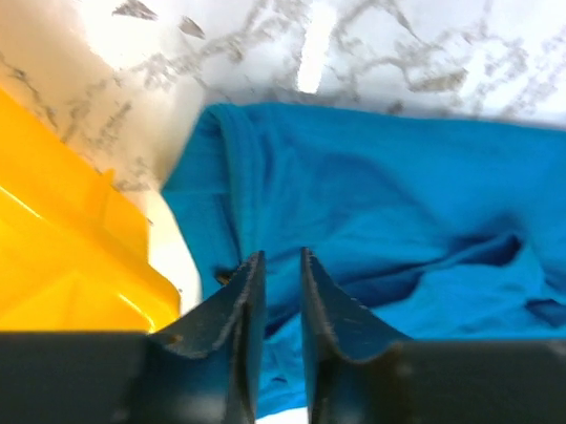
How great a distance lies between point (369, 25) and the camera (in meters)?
0.160

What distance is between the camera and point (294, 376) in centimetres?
26.1

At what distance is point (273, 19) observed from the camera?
0.153 meters

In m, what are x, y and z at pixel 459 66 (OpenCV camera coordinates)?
(0.076, -0.063, 0.176)

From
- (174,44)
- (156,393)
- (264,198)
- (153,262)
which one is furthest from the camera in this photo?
(153,262)

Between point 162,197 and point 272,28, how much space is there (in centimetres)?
8.5

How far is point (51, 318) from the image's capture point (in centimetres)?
19.2

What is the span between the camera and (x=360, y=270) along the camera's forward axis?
0.718ft

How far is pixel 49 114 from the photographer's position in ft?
0.521

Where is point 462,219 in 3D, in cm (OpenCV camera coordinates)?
(9.6, 0.4, 22.0)

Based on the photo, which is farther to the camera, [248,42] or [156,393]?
[248,42]

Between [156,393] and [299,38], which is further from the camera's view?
[299,38]

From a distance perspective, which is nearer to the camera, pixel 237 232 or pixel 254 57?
pixel 254 57

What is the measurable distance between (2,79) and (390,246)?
17.9cm

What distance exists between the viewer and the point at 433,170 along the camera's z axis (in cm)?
19.7

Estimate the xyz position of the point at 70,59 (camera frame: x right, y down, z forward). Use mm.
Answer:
(-77, -56, 149)

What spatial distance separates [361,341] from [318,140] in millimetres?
116

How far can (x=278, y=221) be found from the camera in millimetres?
188

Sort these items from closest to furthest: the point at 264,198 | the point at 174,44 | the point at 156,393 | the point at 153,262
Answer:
the point at 156,393, the point at 174,44, the point at 264,198, the point at 153,262

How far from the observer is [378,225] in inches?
7.81

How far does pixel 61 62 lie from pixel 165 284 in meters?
0.089

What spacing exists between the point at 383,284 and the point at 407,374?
0.193 meters

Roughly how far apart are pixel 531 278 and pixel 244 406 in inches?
8.56
